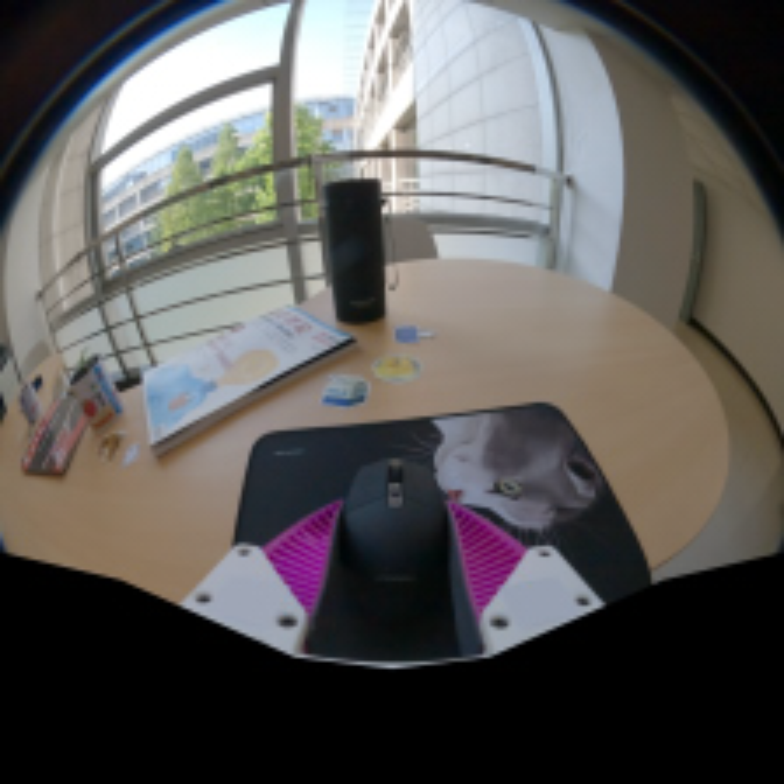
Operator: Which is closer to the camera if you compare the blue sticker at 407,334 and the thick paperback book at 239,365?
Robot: the thick paperback book
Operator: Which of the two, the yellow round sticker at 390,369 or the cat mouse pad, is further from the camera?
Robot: the yellow round sticker
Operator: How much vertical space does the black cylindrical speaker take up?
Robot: 20.0 cm
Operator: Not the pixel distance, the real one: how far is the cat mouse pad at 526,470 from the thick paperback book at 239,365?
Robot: 33.8 cm
